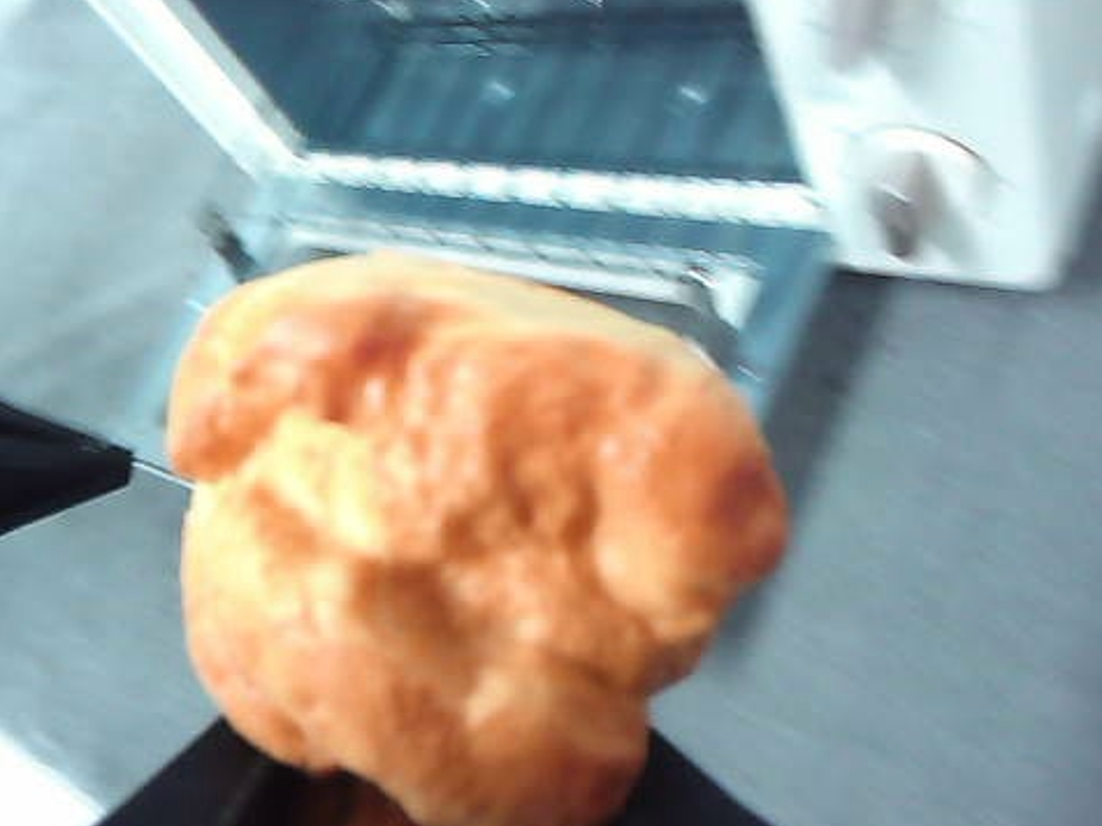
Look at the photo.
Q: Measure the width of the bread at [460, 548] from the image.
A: ~1.8 in
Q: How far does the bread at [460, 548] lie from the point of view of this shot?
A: ~3.0 in
